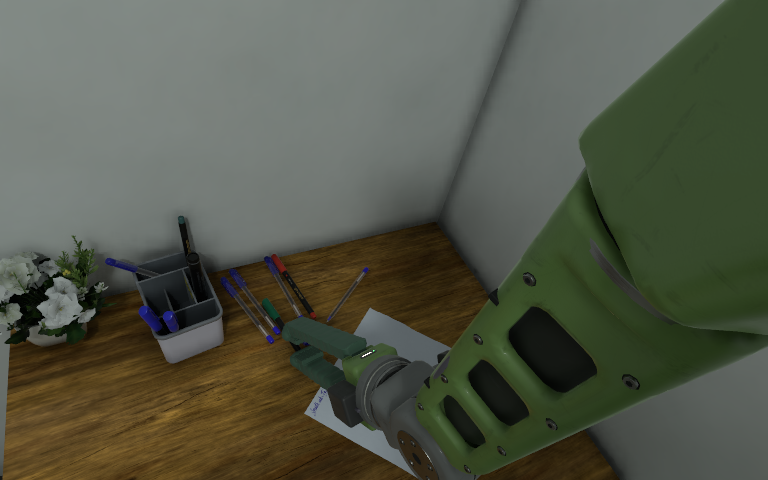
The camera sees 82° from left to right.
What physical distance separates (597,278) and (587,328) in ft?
0.09

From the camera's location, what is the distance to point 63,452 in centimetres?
51.8

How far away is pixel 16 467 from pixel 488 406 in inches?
22.23

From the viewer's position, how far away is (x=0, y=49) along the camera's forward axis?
0.40 m

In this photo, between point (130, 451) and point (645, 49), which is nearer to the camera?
point (645, 49)

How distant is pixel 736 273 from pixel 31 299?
68.7cm

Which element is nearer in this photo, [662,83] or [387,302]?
[662,83]

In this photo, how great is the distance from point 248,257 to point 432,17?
464 mm

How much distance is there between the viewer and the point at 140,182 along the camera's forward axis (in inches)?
21.76

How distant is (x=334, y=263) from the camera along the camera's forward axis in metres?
0.78

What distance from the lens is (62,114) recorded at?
45.7 centimetres

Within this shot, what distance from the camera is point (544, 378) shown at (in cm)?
19.8

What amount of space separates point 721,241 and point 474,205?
708 mm

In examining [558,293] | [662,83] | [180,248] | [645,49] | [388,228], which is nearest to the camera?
[662,83]

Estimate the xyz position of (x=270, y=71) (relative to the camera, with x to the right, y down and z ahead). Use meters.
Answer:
(-0.134, -0.199, 0.521)

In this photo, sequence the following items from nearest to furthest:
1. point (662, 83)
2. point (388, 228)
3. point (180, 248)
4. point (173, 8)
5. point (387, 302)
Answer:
point (662, 83) < point (173, 8) < point (180, 248) < point (387, 302) < point (388, 228)

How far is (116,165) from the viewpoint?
52.3 centimetres

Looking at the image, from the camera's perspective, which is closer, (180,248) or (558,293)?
(558,293)

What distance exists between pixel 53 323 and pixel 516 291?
538 mm

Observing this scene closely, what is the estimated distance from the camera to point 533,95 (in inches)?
24.38

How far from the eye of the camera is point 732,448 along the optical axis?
0.48 metres

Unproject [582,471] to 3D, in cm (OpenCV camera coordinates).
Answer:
(27.6, 32.2, 61.2)

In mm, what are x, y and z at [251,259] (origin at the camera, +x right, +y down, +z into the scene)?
(-225, 33, 749)
